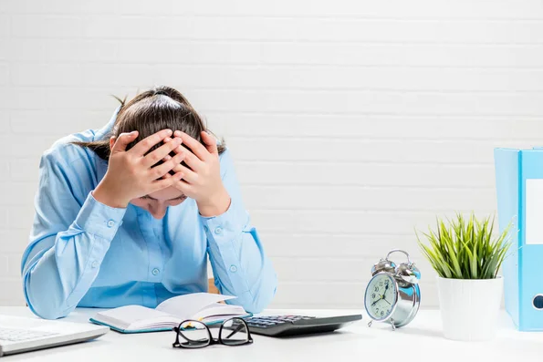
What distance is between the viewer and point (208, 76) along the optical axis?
327cm

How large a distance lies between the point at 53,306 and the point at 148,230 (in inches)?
11.9

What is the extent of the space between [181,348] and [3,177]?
2279 millimetres

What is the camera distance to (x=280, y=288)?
3315 mm

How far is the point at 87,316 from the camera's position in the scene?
164 cm

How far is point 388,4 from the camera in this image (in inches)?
129

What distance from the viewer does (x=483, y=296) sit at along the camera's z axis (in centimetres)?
137

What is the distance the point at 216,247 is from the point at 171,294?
0.64 feet

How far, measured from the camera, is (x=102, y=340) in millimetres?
1342

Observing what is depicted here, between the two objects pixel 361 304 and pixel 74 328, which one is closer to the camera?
pixel 74 328

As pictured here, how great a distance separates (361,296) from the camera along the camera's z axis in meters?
3.33

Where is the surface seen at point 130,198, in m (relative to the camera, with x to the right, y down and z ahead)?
(-0.30, 0.04, 1.55)

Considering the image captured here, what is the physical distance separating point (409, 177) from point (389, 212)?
0.60ft

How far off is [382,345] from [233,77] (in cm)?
213

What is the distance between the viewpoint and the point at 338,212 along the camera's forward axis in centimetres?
330

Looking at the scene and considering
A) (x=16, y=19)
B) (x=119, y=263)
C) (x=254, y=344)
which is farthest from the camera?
(x=16, y=19)

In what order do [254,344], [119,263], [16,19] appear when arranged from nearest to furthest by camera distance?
1. [254,344]
2. [119,263]
3. [16,19]

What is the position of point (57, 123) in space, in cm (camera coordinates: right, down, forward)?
(-97, -26, 326)

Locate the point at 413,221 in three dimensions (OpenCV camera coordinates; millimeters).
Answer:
(655, 185, 3313)

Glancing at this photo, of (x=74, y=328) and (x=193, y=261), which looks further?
(x=193, y=261)

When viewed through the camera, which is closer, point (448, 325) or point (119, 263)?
point (448, 325)

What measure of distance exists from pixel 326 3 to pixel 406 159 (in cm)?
80

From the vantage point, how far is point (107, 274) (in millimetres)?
1775
